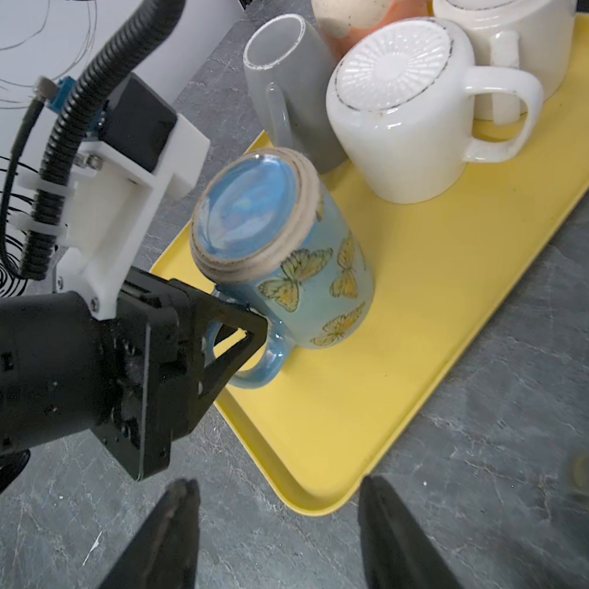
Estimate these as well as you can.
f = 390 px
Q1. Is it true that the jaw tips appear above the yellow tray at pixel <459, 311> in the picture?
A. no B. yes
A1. A

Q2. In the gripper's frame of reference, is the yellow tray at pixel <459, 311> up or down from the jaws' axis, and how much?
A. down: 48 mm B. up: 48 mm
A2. A

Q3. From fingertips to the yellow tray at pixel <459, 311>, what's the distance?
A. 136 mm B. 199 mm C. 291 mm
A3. B

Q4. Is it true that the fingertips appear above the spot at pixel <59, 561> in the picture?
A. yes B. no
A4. A

